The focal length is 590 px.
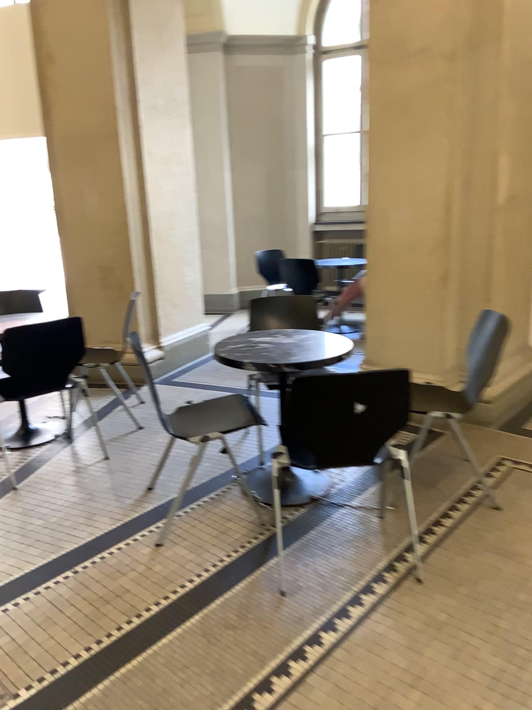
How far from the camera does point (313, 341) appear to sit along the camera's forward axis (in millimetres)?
2770

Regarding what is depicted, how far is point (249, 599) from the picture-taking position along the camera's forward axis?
2.09 meters

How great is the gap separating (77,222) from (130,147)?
2.30ft

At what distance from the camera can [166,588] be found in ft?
7.09

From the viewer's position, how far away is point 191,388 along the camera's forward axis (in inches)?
176

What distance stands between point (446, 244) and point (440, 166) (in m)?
0.43

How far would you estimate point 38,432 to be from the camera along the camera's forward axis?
141 inches

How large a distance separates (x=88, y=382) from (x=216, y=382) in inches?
38.6

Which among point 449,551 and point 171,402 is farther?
point 171,402

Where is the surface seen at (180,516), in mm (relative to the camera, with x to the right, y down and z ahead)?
(-384, 719, 2604)

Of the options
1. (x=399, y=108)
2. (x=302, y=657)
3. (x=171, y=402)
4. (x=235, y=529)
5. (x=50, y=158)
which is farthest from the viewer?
(x=50, y=158)

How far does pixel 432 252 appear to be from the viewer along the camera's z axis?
339 cm

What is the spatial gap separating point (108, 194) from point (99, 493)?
245 cm

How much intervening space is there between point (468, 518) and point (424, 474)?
17.1 inches

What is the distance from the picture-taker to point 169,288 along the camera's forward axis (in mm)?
4918

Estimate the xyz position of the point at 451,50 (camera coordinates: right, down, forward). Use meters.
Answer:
(0.98, -1.61, 3.13)

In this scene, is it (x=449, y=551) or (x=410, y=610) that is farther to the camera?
(x=449, y=551)

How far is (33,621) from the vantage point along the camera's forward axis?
2012mm

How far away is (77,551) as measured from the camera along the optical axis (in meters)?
2.39

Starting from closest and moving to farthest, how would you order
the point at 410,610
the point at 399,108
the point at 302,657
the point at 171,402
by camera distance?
the point at 302,657, the point at 410,610, the point at 399,108, the point at 171,402

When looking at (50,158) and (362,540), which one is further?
(50,158)

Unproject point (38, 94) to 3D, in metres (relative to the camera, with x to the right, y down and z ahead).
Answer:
(-1.70, -1.92, 4.38)

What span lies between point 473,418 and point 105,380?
8.90ft
